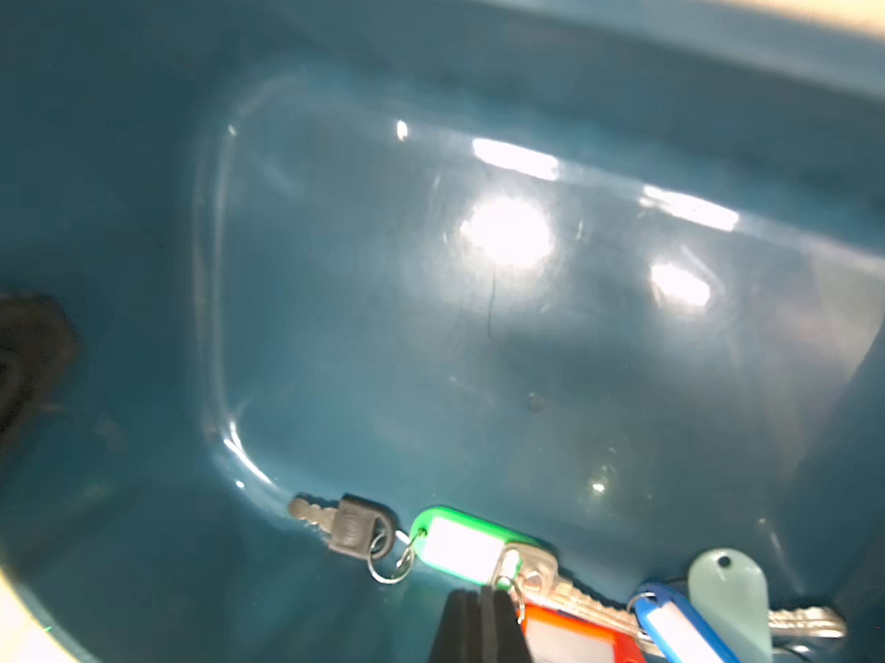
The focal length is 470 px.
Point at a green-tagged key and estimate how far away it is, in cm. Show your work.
Position in the image: (456, 541)
Edge pixels: (459, 576), (479, 518)
Apparent size = sqrt((479 - 459)^2 + (576 - 518)^2) = 61 px
Real size: about 1.9 cm
Distance from the camera = focal length * real size / apparent size = 470 * 1.9 / 61 = 14.6 cm
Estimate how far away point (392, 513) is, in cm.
16.4
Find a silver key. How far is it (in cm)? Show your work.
Position in the image: (358, 526)
Edge pixels: (289, 507), (394, 539)
Apparent size = sqrt((394 - 289)^2 + (539 - 507)^2) = 110 px
Real size: about 3.8 cm
Distance from the camera = focal length * real size / apparent size = 470 * 3.8 / 110 = 16.2 cm
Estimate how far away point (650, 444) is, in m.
0.14
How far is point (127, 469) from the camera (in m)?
0.14
